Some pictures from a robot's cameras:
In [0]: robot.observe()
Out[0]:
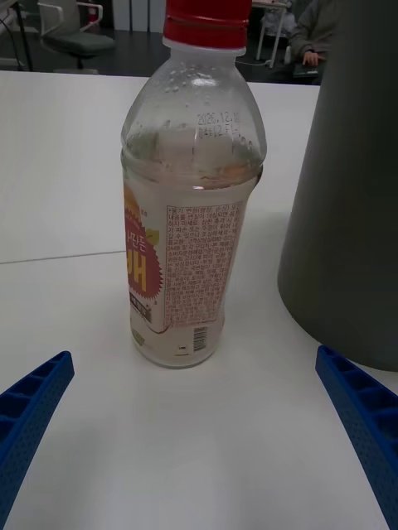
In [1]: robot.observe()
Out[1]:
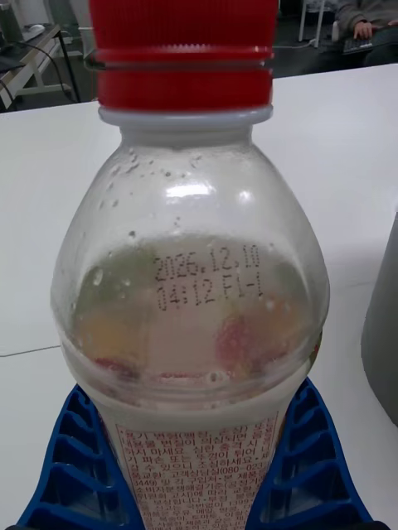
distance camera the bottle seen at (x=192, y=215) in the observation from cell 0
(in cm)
14.3

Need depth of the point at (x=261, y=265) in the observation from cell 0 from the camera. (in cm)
31.6

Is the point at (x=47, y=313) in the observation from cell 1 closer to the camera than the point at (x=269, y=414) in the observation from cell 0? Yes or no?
No.

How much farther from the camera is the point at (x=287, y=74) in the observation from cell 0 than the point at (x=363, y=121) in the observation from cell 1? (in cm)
169.9

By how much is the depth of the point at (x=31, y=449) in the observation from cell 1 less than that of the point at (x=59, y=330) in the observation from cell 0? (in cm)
4.2

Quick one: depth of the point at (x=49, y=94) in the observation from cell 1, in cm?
242.6

